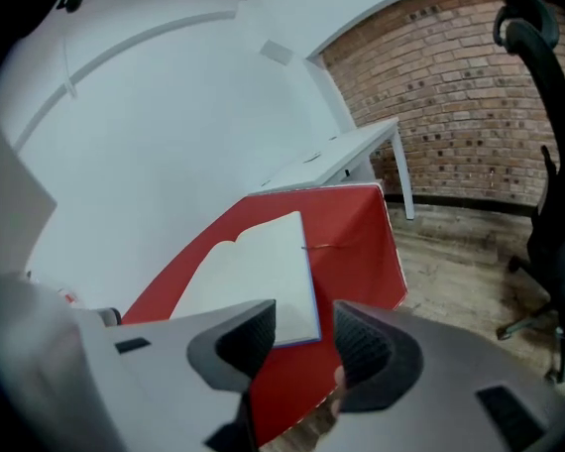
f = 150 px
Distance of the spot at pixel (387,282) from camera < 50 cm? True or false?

True.

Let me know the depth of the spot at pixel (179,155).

About 69.4 cm.

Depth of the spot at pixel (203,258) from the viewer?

Its depth is about 41.0 cm.

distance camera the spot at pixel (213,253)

Roughly 30.9 cm.

